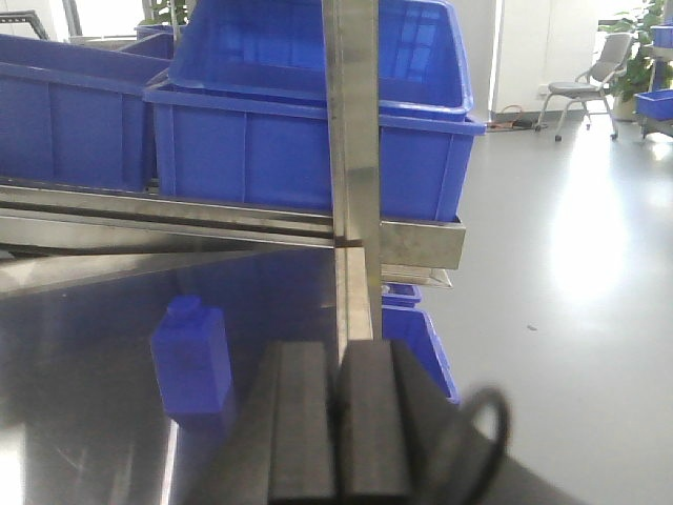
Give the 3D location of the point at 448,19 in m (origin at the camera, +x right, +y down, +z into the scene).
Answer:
(0.191, -0.364, 0.881)

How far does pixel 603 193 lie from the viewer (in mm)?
2914

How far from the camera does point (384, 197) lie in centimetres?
74.8

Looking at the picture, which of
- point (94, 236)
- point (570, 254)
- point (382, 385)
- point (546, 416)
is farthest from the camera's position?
point (570, 254)

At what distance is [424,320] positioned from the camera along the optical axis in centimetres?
123.7

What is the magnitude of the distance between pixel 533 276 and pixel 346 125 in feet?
5.544

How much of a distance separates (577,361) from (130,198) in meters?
1.420

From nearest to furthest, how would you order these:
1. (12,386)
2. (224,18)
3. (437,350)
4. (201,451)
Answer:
(201,451), (12,386), (224,18), (437,350)

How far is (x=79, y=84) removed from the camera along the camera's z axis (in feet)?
2.411

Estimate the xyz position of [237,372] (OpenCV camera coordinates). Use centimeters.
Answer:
(-8.5, 11.9, 44.8)

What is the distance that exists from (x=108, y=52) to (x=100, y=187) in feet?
1.097

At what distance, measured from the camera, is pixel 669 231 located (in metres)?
2.394

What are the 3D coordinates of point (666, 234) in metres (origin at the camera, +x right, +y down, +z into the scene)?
(1.501, -0.004, 2.373)

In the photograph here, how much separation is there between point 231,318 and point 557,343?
56.90 inches

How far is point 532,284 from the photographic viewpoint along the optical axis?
2043 mm

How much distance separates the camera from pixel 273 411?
0.092 m

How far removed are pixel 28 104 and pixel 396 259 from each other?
0.571m

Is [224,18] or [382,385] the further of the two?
[224,18]

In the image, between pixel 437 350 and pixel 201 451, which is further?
pixel 437 350

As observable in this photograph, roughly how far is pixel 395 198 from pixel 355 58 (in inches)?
8.56

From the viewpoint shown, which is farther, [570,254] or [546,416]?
[570,254]

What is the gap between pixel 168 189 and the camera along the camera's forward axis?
0.751 meters

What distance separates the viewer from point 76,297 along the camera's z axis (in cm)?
59.0
